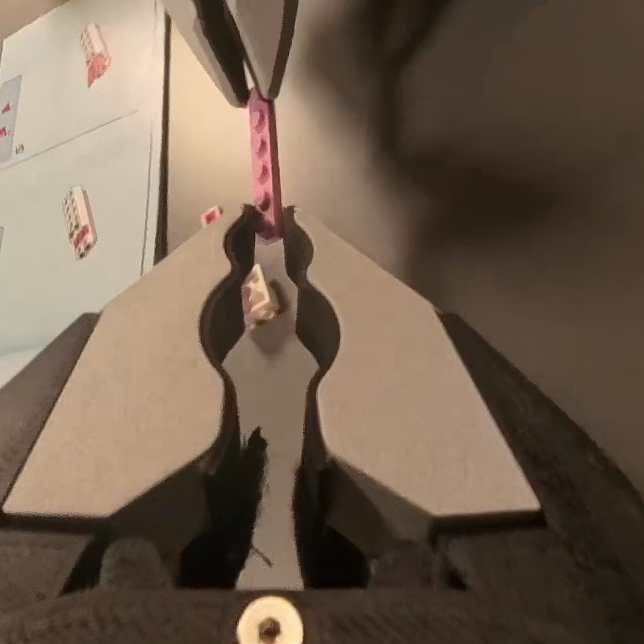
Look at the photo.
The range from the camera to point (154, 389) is 8.0 centimeters.
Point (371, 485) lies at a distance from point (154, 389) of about 3.4 centimeters.
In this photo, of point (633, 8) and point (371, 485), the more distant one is point (633, 8).
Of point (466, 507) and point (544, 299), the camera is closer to point (466, 507).
